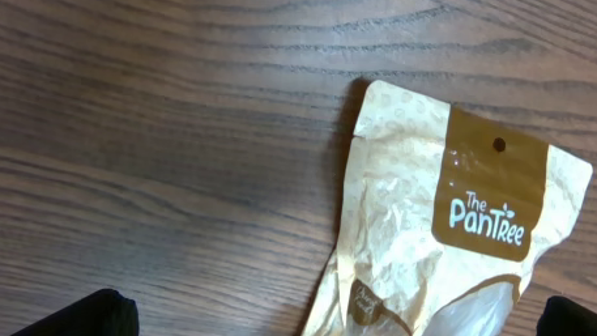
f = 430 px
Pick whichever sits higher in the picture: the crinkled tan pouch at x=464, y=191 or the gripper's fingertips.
The crinkled tan pouch at x=464, y=191.

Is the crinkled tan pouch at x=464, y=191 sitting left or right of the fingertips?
Right.

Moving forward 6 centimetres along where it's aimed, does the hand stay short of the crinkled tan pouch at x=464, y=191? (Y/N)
Y.

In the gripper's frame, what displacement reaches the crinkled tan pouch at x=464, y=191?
6.3 centimetres to the right, 2.9 centimetres down, 10.6 centimetres forward.

